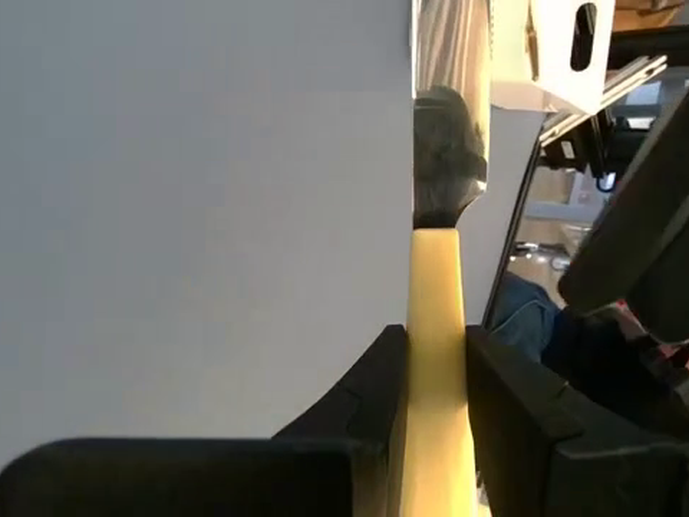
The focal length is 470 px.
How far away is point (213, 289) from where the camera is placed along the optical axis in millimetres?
218

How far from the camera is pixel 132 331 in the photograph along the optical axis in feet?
0.632

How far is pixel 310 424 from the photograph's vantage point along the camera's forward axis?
63 mm

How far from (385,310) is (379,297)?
13mm

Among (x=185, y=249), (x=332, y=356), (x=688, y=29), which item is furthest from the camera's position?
(x=688, y=29)

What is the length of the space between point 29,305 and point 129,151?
2.49 inches

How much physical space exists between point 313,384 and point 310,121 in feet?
0.496

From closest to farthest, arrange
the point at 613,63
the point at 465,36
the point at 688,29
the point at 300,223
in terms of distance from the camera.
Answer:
the point at 465,36, the point at 300,223, the point at 688,29, the point at 613,63

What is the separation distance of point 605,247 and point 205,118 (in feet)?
0.534

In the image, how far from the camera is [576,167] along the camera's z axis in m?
0.709

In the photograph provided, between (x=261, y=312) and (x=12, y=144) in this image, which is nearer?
(x=12, y=144)

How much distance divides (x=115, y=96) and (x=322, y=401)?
153 mm

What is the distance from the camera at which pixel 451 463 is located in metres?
0.093

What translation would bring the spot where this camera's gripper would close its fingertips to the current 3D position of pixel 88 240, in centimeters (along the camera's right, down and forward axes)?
(-11.2, -2.7, 6.8)

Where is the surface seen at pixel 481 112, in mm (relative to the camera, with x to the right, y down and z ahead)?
(29, -30, 95)

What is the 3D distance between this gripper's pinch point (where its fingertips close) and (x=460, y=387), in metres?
0.014

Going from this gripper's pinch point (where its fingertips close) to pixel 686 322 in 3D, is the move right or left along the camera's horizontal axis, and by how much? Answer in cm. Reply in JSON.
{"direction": "right", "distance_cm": 4.4}

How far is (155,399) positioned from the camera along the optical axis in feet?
0.670

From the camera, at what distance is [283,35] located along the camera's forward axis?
8.88 inches

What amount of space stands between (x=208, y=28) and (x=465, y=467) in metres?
0.190

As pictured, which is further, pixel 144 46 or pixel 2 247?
pixel 144 46

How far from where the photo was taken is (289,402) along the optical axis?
26.8 centimetres

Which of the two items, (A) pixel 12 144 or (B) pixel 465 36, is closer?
(B) pixel 465 36

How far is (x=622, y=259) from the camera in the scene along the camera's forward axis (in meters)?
0.125

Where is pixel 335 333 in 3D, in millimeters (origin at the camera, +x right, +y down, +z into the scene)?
(-5, 47, 290)

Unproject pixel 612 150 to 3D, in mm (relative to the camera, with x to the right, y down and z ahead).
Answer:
(416, -169, 683)

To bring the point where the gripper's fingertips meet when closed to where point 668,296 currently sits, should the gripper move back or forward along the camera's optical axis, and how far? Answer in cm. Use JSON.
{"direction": "back", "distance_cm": 2.5}
